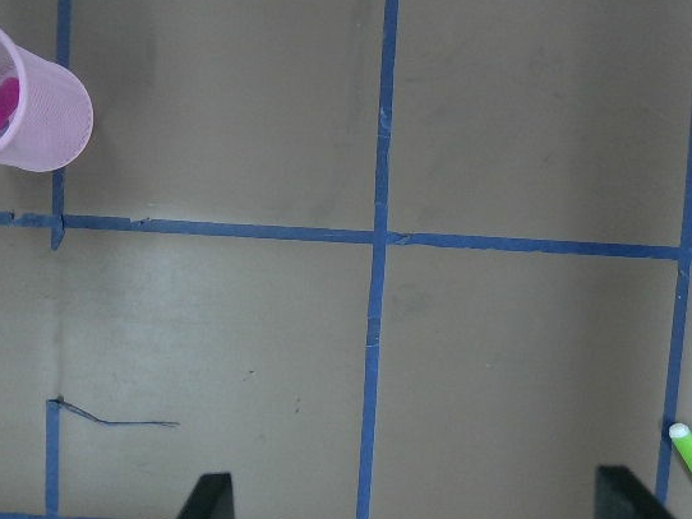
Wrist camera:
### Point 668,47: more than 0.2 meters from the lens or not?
yes

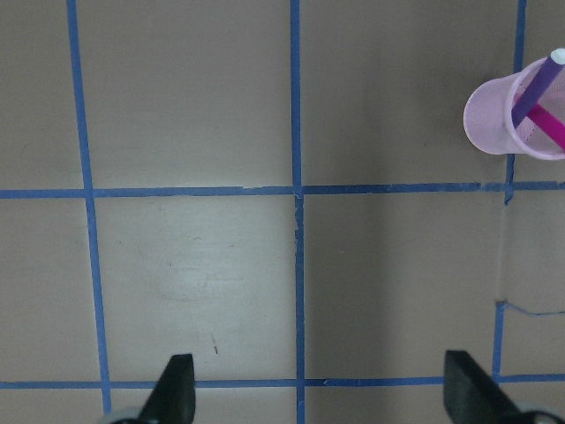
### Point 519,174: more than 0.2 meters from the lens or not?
yes

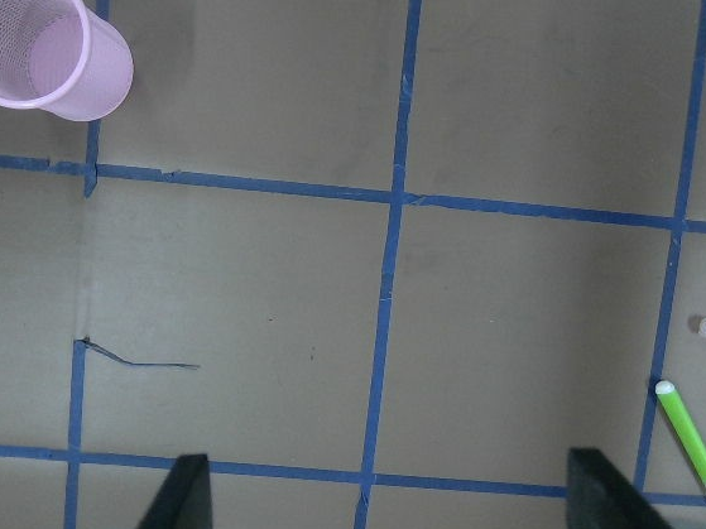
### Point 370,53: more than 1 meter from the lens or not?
no

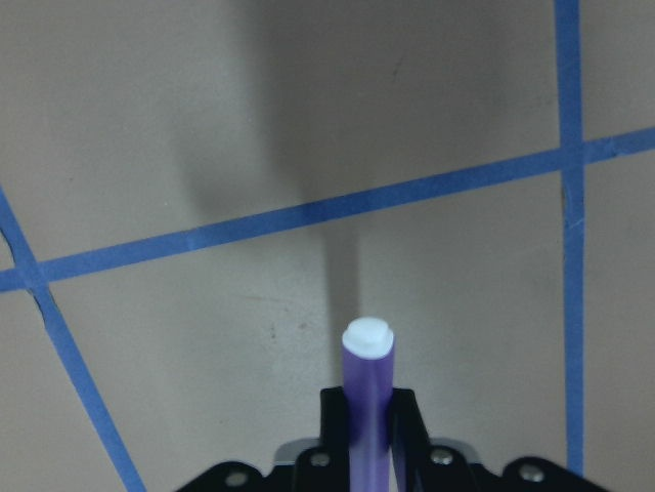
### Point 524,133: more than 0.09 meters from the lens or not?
yes

